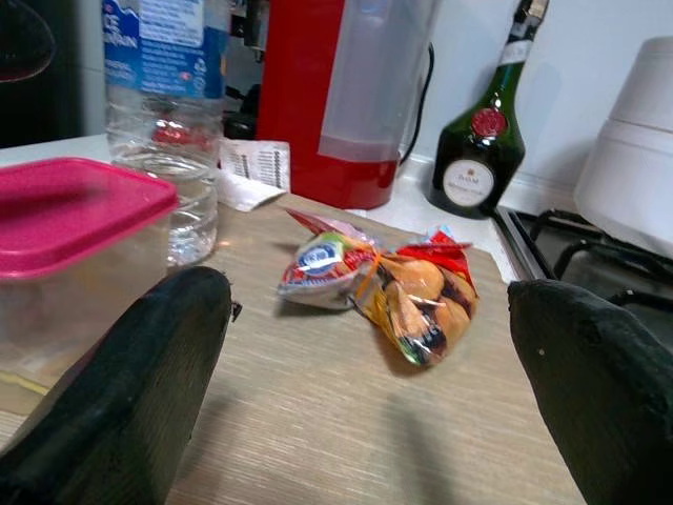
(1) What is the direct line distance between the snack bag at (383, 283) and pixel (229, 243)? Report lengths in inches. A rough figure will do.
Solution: The real-world distance between the snack bag at (383, 283) and pixel (229, 243) is approximately 5 in.
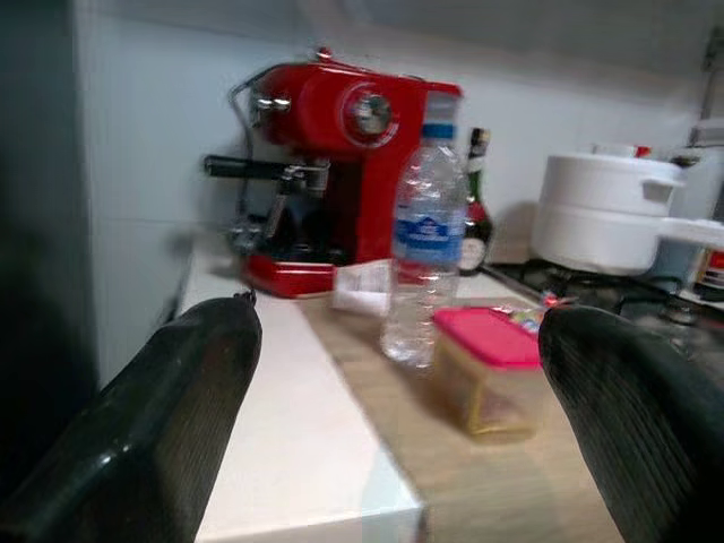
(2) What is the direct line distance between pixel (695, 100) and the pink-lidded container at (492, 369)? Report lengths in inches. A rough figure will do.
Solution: The real-world distance between pixel (695, 100) and the pink-lidded container at (492, 369) is approximately 39 in.
